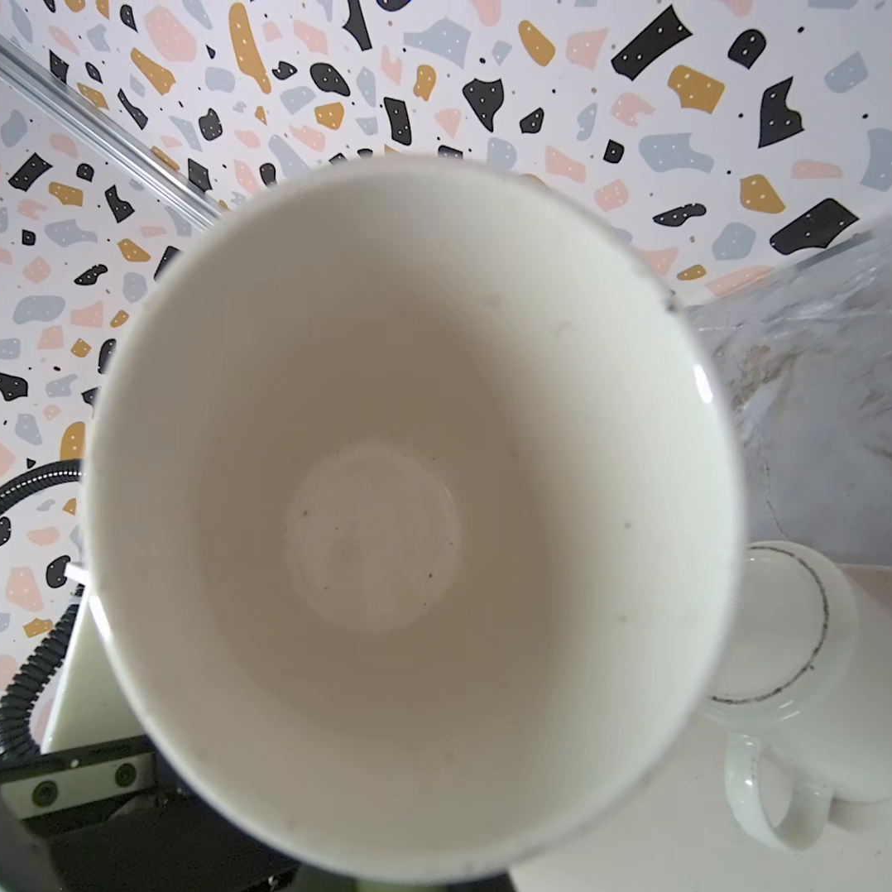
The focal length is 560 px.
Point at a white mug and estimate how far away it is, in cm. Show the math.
Location: (829, 691)
Edges: (794, 849), (864, 591)
Span in the image = √((864 − 794)² + (849 − 591)²) = 267 px
True span ≈ 10.8 cm
Distance from the camera = focal length × true span / span in the image = 560 × 10.8 / 267 = 22.7 cm
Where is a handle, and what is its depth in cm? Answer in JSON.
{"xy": [796, 832], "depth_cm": 23.9}
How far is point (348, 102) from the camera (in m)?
0.55
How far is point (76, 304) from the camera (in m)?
0.74
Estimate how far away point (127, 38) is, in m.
0.61
